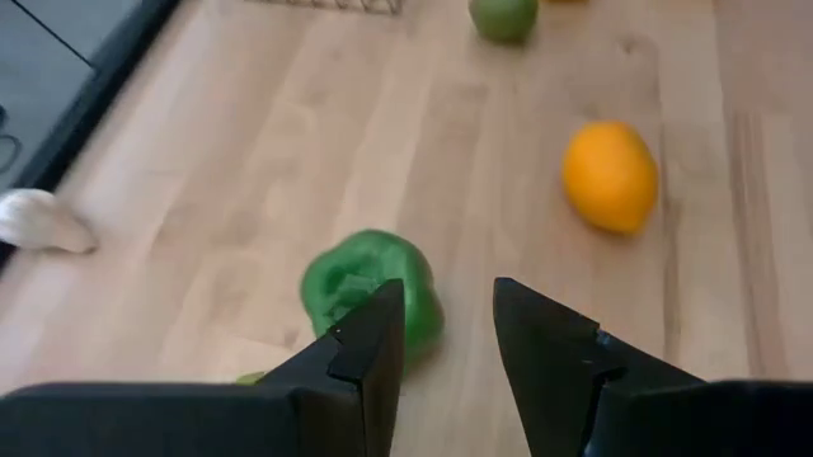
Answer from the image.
[request] Please say distance from gripper finger tip until the green pepper near x=374, y=258. [centimeters] Return JSON.
[reply] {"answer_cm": 11.3}
